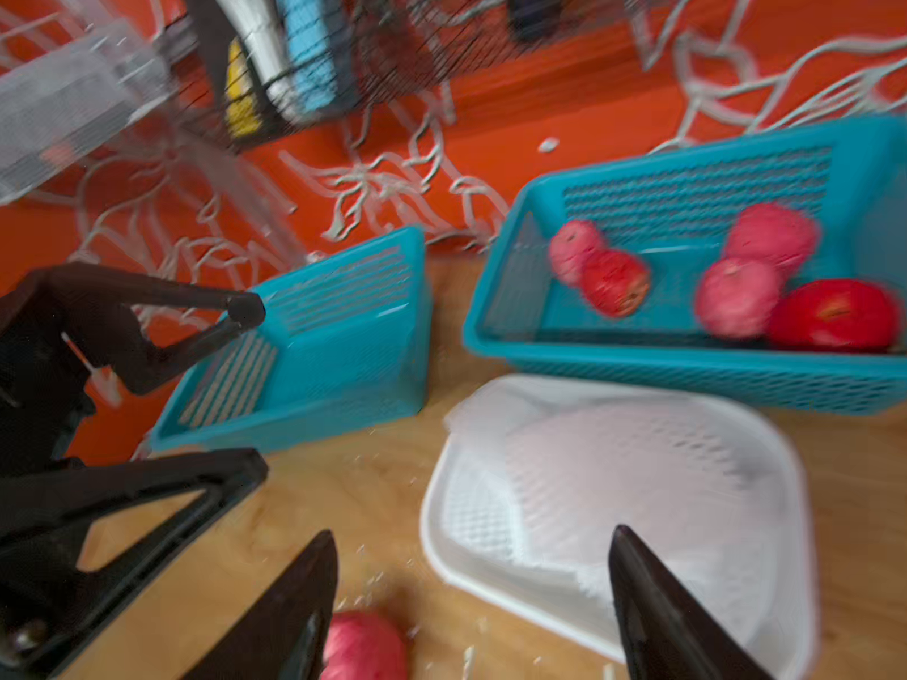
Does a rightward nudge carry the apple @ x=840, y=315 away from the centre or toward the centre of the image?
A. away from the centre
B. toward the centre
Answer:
A. away from the centre
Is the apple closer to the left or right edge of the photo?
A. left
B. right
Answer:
B. right
